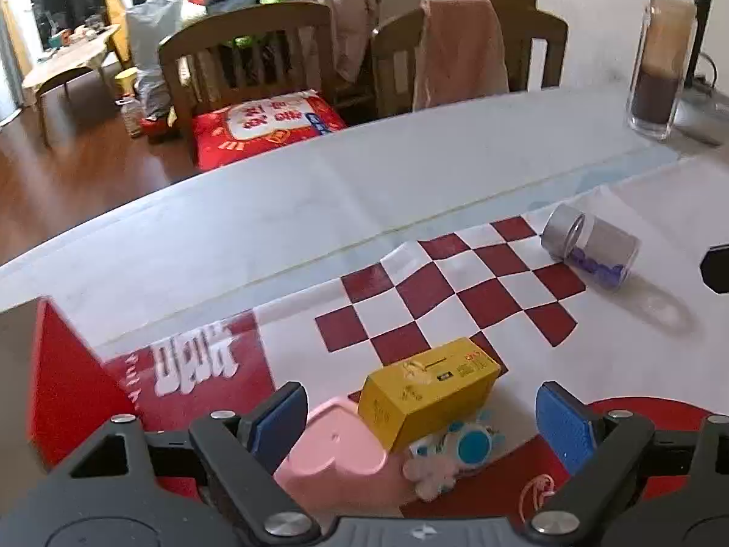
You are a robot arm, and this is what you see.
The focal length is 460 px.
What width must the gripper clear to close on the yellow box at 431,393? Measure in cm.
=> The width across the yellow box at 431,393 works out to 4.0 centimeters.
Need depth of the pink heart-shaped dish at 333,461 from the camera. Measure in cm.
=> The depth of the pink heart-shaped dish at 333,461 is 21.3 centimeters.
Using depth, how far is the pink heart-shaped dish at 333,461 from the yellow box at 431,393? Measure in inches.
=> Measured point to point, the pink heart-shaped dish at 333,461 and the yellow box at 431,393 are 2.4 inches apart.
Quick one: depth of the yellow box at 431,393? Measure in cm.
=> In camera coordinates, the yellow box at 431,393 has a depth of 21.4 centimeters.
